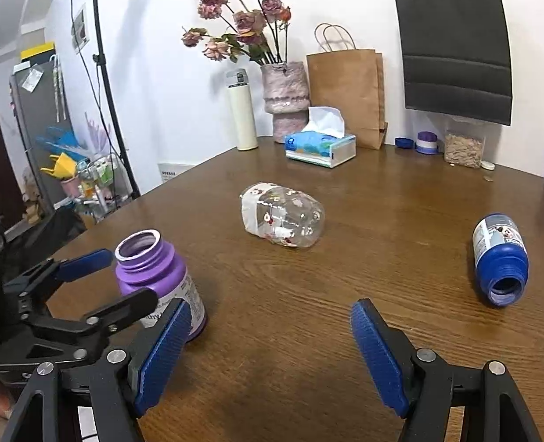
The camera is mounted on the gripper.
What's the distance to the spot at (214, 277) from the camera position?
Around 11.9 inches.
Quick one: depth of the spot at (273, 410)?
Around 6.4 inches.
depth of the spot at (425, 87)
Around 18.2 inches.
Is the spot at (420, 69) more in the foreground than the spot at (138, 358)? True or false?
False.
